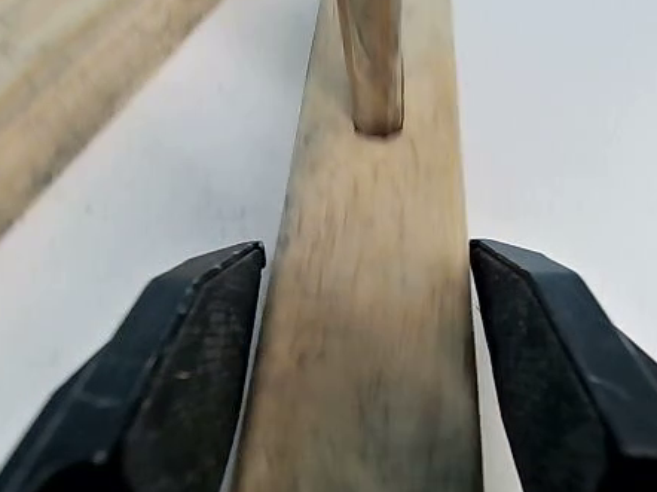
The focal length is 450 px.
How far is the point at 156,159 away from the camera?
13.0 cm

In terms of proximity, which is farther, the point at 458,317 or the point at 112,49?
the point at 112,49

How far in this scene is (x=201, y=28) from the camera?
0.165 meters

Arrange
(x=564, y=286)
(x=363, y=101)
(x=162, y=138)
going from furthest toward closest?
(x=162, y=138)
(x=363, y=101)
(x=564, y=286)

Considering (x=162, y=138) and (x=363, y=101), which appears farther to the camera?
(x=162, y=138)

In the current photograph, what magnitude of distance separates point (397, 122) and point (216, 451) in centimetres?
7.6

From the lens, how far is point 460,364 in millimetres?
78

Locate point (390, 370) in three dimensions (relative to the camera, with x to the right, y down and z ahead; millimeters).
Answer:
(11, 22, 78)

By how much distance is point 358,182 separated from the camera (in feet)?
0.324

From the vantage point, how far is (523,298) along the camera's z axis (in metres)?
0.074

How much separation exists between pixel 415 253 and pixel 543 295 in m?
0.027

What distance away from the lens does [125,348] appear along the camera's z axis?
0.206 feet

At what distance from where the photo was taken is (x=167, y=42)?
0.507 ft

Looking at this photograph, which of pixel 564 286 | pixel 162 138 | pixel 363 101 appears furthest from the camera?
pixel 162 138

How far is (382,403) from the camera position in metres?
0.075

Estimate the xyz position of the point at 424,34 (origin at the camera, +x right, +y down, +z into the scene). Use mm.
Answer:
(26, -58, 122)

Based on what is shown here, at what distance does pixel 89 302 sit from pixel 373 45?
8.5 cm

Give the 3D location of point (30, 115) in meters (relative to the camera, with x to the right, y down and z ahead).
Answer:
(-0.079, -0.035, 0.124)

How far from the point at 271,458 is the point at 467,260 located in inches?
2.03

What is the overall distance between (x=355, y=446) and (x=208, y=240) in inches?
2.55

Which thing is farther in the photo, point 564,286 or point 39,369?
point 39,369

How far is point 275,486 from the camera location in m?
0.072

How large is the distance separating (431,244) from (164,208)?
2.81 inches
